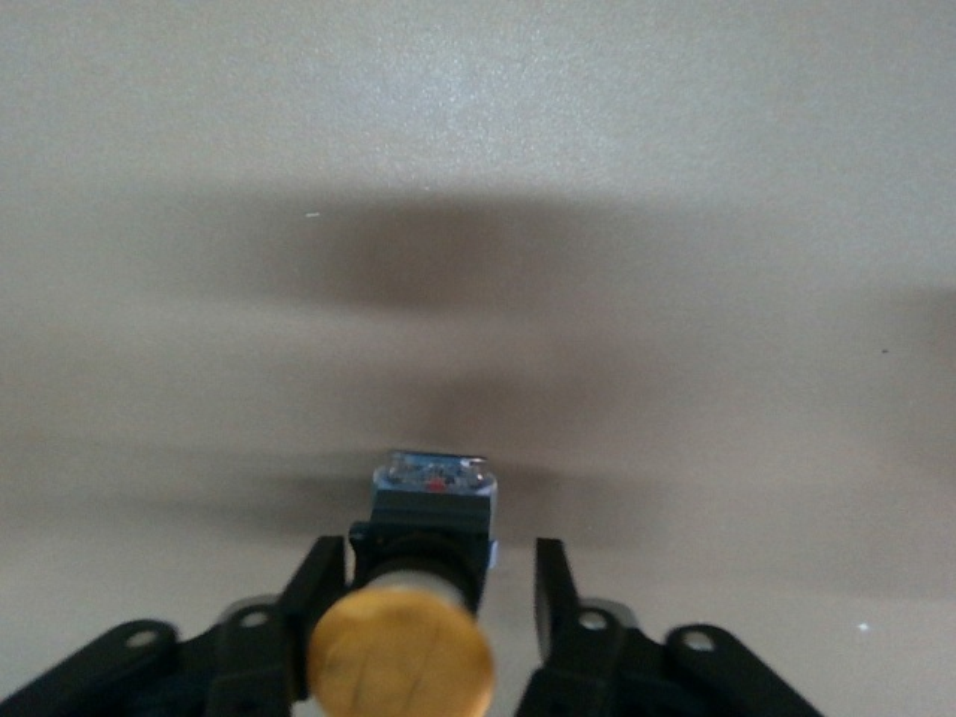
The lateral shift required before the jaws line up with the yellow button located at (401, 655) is 0.5 cm left.
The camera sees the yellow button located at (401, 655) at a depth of 10.8 cm.
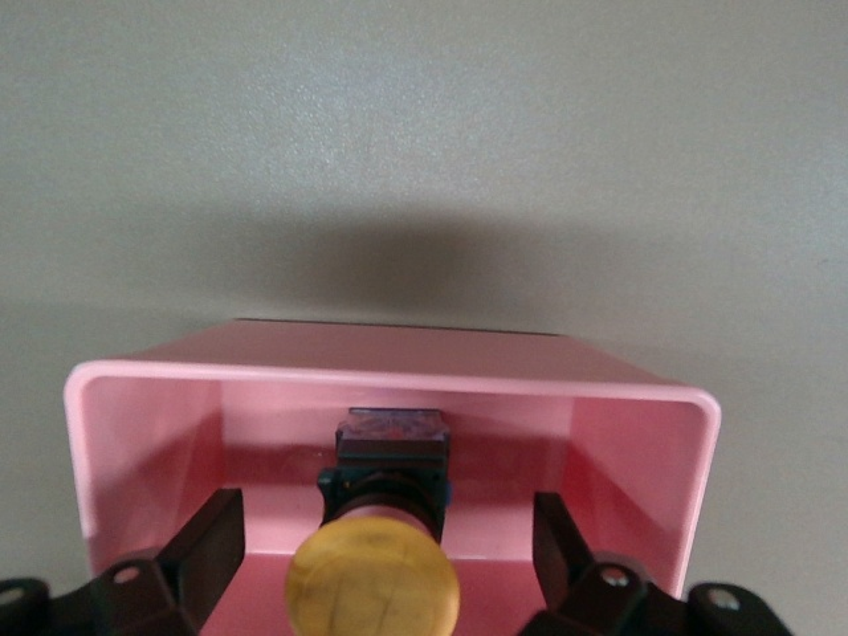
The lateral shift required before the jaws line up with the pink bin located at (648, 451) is 7.2 cm right.
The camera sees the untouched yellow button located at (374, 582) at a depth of 10.9 cm.
